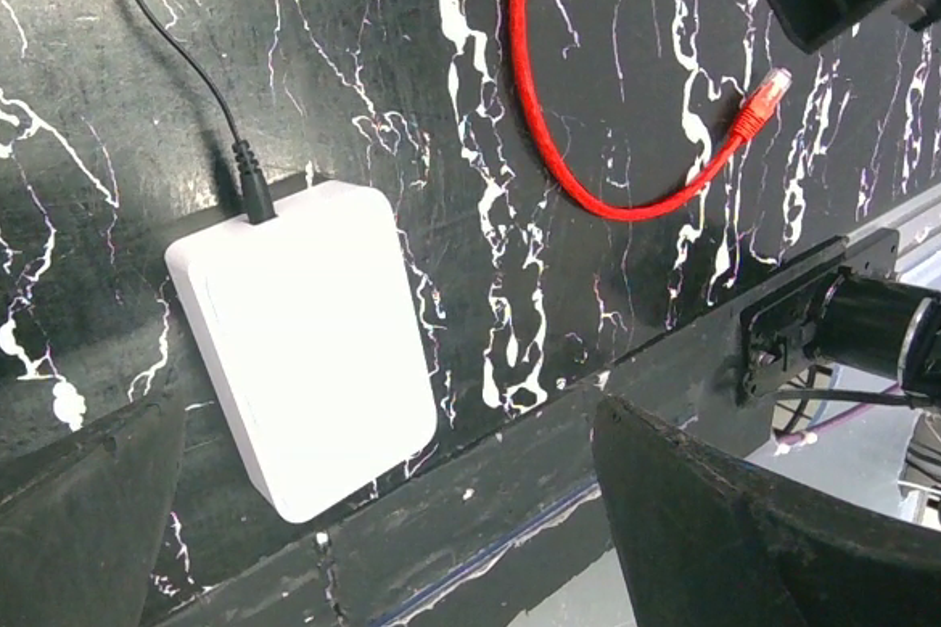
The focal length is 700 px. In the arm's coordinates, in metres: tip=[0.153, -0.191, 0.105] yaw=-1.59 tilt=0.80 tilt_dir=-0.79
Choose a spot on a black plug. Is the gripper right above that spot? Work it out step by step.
Black plug: at (259, 206)
Where the gripper would land: (243, 317)
Error right in the picture ≈ 0.010 m
Error up in the picture ≈ 0.030 m
Picture right, in the arm's axes = (cos(yaw), sin(yaw)) = (cos(-1.59), sin(-1.59)) = (-0.019, -1.000)
Picture up, in the arm's axes = (-sin(yaw), cos(yaw)) = (1.000, -0.019)
Move = error right × picture right + error up × picture up = 0.010 × (-0.019, -1.000) + 0.030 × (1.000, -0.019) = (0.030, -0.011) m
Target = tip + move = (0.153, -0.191) + (0.030, -0.011) = (0.183, -0.202) m
Length of the move = √(0.030² + (-0.011)²) = 0.032 m
Lined up (within 0.02 m)? 0.032 ≥ 0.02, so no
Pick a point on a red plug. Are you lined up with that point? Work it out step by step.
Red plug: at (761, 105)
Where the gripper would land: (243, 317)
Error right in the picture ≈ 0.293 m
Error up in the picture ≈ 0.056 m
Picture right, in the arm's axes = (cos(yaw), sin(yaw)) = (cos(-1.59), sin(-1.59)) = (-0.019, -1.000)
Picture up, in the arm's axes = (-sin(yaw), cos(yaw)) = (1.000, -0.019)
Move = error right × picture right + error up × picture up = 0.293 × (-0.019, -1.000) + 0.056 × (1.000, -0.019) = (0.050, -0.294) m
Target = tip + move = (0.153, -0.191) + (0.050, -0.294) = (0.203, -0.485) m
Length of the move = √(0.050² + (-0.294)²) = 0.298 m
Lined up (within 0.02 m)? 0.298 ≥ 0.02, so no
